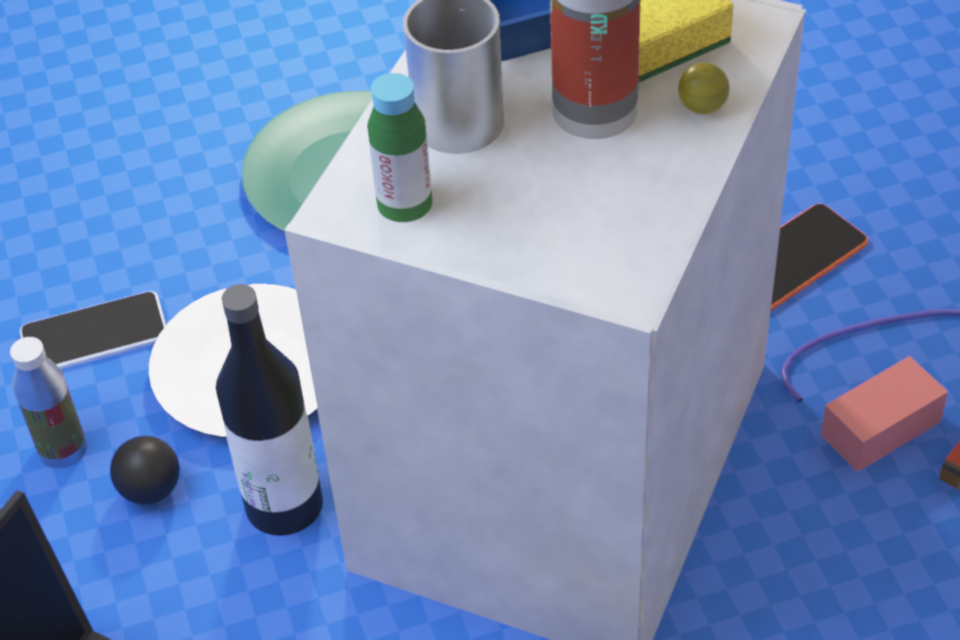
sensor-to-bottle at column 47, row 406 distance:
172 cm
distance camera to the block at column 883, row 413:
173 cm
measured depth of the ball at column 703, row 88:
138 cm
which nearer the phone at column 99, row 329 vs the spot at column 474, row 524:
The spot at column 474, row 524
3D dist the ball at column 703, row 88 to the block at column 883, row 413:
49 cm
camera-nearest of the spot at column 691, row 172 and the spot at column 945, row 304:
The spot at column 691, row 172
